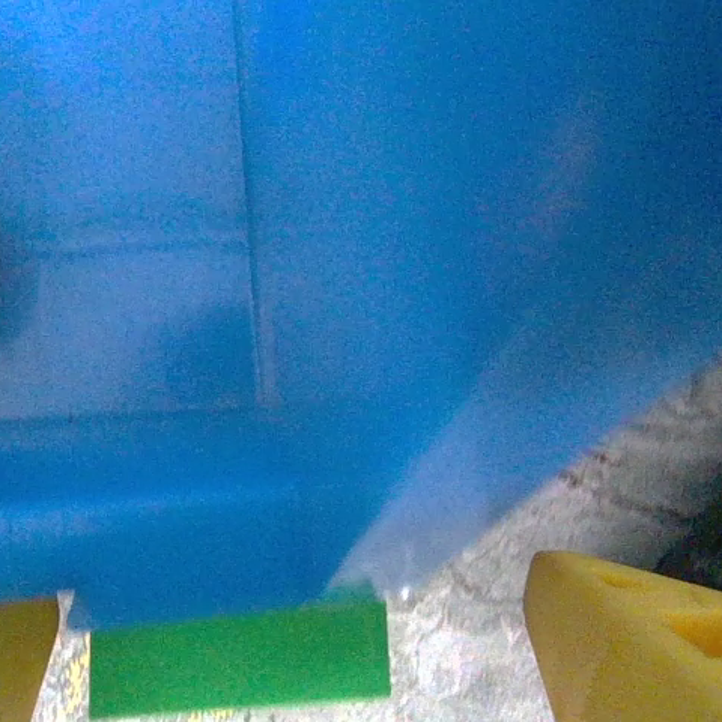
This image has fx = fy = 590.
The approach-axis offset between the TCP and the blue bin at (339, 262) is 0.05 metres.
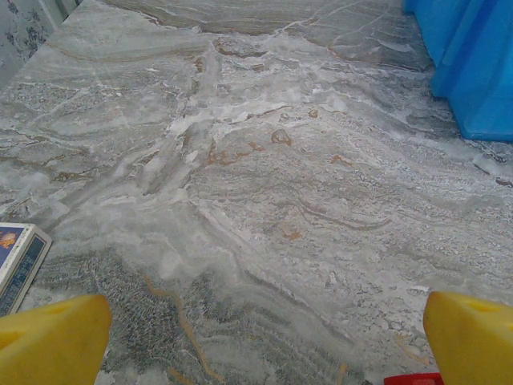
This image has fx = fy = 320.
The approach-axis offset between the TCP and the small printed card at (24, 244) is 0.06 metres.
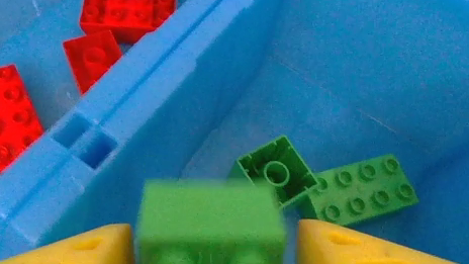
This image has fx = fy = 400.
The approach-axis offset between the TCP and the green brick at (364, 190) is 0.11 metres.
